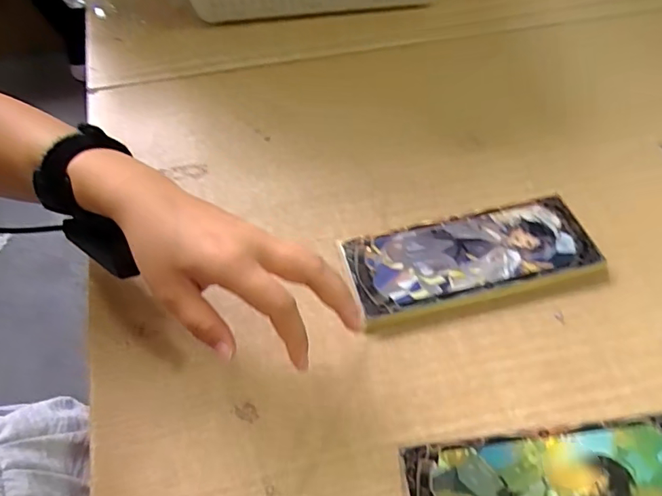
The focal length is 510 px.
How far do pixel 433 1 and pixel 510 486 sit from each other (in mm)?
499

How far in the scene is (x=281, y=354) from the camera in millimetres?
383

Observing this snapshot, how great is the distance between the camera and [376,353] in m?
0.385

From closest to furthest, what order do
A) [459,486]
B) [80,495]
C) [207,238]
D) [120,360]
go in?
[207,238] → [459,486] → [120,360] → [80,495]

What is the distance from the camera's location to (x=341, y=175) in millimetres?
467

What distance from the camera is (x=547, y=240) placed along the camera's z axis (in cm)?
42.8

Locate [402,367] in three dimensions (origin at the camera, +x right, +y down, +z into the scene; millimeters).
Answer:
(54, 90, 381)

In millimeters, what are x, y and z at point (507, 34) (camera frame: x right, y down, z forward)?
(200, -241, 571)

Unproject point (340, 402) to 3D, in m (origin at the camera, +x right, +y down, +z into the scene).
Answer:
(0.007, 0.113, 0.367)

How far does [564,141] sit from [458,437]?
1.024 ft

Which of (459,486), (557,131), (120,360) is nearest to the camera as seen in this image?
(459,486)

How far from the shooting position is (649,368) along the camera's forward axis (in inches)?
15.22

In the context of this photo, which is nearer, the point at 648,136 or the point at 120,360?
the point at 120,360

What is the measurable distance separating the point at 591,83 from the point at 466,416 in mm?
399

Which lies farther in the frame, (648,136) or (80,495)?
(648,136)

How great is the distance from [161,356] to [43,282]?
101.7 cm

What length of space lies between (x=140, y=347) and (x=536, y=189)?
0.367m

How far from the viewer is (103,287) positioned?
0.413 meters

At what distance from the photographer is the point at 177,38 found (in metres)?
0.547

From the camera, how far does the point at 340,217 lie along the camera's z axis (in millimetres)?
449

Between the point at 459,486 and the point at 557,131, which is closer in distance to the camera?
the point at 459,486

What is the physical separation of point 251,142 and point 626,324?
36.1 centimetres

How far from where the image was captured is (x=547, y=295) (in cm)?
41.6
